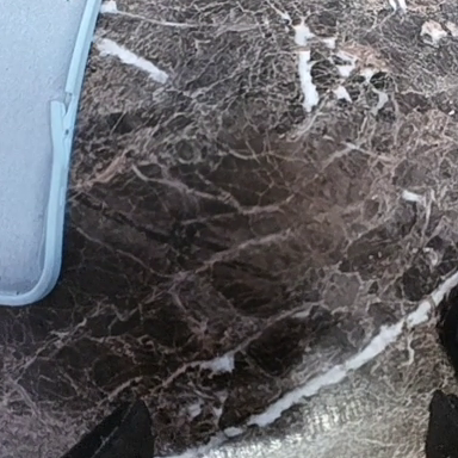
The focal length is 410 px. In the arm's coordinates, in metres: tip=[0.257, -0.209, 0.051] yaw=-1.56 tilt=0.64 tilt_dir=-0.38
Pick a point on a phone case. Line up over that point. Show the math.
Phone case: pixel (2, 38)
Where the gripper would land: (257, 383)
Offset right in the image: about -0.101 m
Offset up in the image: about 0.122 m
Image right, in the arm's axes = (cos(yaw), sin(yaw)) = (cos(-1.56), sin(-1.56)) = (0.011, -1.000)
Image up, in the arm's axes = (-sin(yaw), cos(yaw)) = (1.000, 0.011)
Move = offset right * image right + offset up * image up = -0.101 * (0.011, -1.000) + 0.122 * (1.000, 0.011) = (0.121, 0.102) m
Goal = tip + move = (0.257, -0.209) + (0.121, 0.102) = (0.378, -0.107) m
Length of the move = sqrt(0.121^2 + 0.102^2) = 0.158 m
Already lined up (within 0.02 m)? 0.158 >= 0.02, so no
